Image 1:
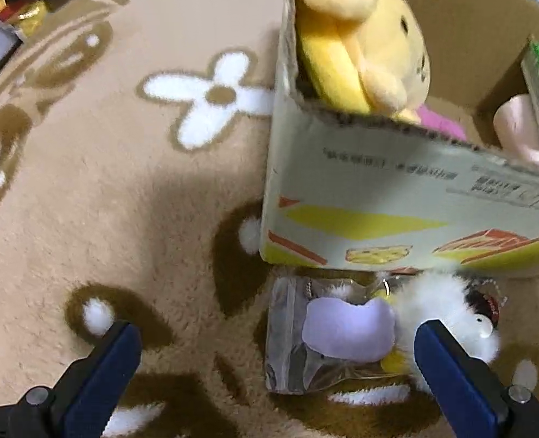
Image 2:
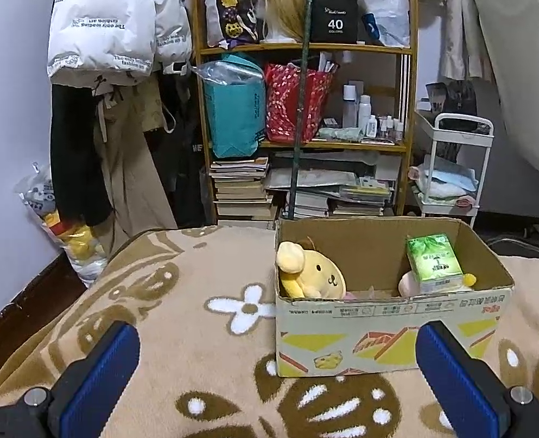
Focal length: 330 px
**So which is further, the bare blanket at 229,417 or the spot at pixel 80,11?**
The farther one is the spot at pixel 80,11.

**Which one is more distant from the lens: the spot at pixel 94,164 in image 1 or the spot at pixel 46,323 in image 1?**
The spot at pixel 94,164 in image 1 is the more distant one.

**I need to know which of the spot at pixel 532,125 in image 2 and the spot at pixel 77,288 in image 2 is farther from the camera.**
The farther one is the spot at pixel 77,288 in image 2.

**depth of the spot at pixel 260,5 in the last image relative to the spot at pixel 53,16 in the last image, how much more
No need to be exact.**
Depth difference is 14 inches.

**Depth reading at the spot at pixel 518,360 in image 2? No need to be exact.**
About 12 inches from the camera.

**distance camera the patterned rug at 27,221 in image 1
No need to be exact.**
It's roughly 7 inches from the lens.

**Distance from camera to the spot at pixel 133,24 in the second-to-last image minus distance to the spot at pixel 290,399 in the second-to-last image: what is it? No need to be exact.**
The spot at pixel 133,24 in the second-to-last image is farther by 4 inches.

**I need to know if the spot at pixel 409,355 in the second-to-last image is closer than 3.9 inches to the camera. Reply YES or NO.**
NO

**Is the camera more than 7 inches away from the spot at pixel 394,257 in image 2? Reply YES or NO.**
YES

